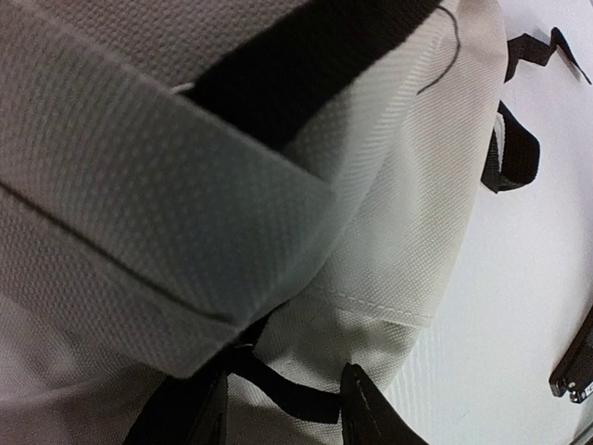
Q: Of the spot at pixel x=506, y=299 and the black strap at x=289, y=397, which one is farther from the camera?
A: spot at pixel x=506, y=299
Q: Looking at this photo, what's the depth of the spot at pixel x=511, y=96 in centimetres?
A: 17.9
Q: the spot at pixel x=511, y=192 further from lens than the spot at pixel x=137, y=376
Yes or no?
A: Yes
Q: How far back from the lens is the spot at pixel x=498, y=250 in centimetres?
A: 17.0
Q: Tell me the distance from the camera to the spot at pixel x=538, y=147. I need it in centimetres.
A: 15.3
Q: What distance is the spot at pixel x=477, y=296 from the camera at in centimetres?
A: 16.7
Q: How far is the spot at pixel x=511, y=192 away from the black strap at x=289, y=397 in centimetres?
A: 18.7
